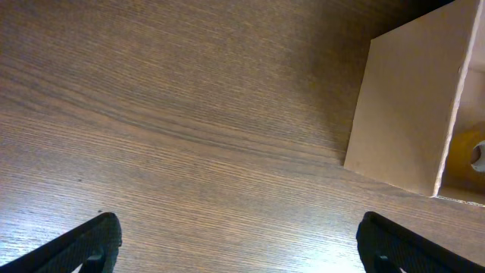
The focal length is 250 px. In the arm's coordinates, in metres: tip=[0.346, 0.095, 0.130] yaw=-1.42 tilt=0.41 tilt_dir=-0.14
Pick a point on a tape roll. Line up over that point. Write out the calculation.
Tape roll: at (465, 166)
Going straight down, the gripper lands at: (223, 163)
Offset right in the picture ≈ 0.263 m
Offset up in the picture ≈ -0.007 m
Picture right, in the arm's axes = (cos(yaw), sin(yaw)) = (cos(-1.42), sin(-1.42)) = (0.150, -0.989)
Picture up, in the arm's axes = (-sin(yaw), cos(yaw)) = (0.989, 0.150)
Move = offset right × picture right + offset up × picture up = 0.263 × (0.150, -0.989) + (-0.007) × (0.989, 0.150) = (0.033, -0.261) m
Target = tip + move = (0.346, 0.095) + (0.033, -0.261) = (0.379, -0.166) m
Length of the move = √(0.033² + (-0.261)²) = 0.263 m
Lined up before moving (within 0.02 m)? 0.263 ≥ 0.02, so no
